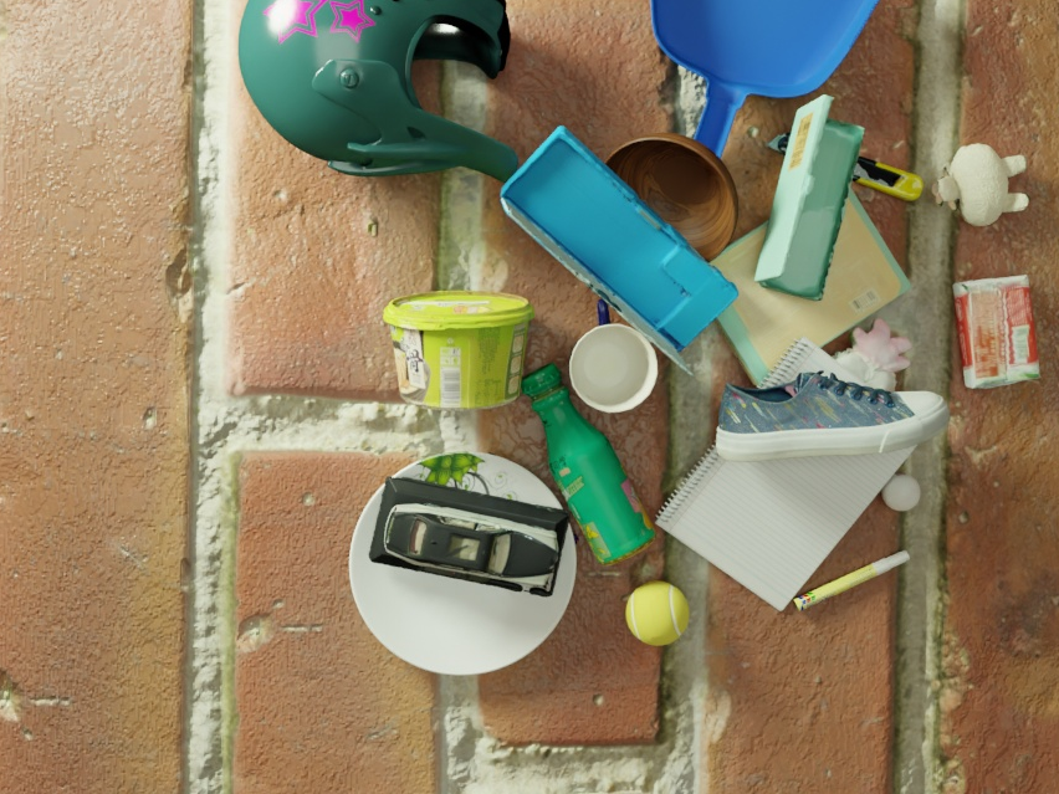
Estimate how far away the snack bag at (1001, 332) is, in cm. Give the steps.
Opposite edges: (989, 278), (1003, 386)
True size across the view ≈ 11.5 cm
Size in pixels = sqrt((1003 - 989)^2 + (386 - 278)^2) = 109 px
Focal length ≈ 1140 px
Depth = focal length * true size / size in pixels = 1140 * 11.5 / 109 = 120.3 cm
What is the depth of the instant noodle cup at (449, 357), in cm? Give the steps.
Opposite edges: (382, 315), (534, 315)
True size across the view ≈ 14.9 cm
Size in pixels = 534 - 382 = 152 px
Depth = focal length * true size / size in pixels = 1140 * 14.9 / 152 = 111.8 cm
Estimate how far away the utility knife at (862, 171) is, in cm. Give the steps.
Opposite edges: (772, 138), (922, 192)
True size across the view ≈ 16.8 cm
Size in pixels = sqrt((922 - 772)^2 + (192 - 138)^2) = 159 px
Depth = focal length * true size / size in pixels = 1140 * 16.8 / 159 = 120.5 cm
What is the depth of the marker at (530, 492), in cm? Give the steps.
Opposite edges: (485, 462), (575, 530)
True size across the view ≈ 11.7 cm
Size in pixels = sqrt((575 - 485)^2 + (530 - 462)^2) = 113 px
Depth = focal length * true size / size in pixels = 1140 * 11.7 / 113 = 118.0 cm
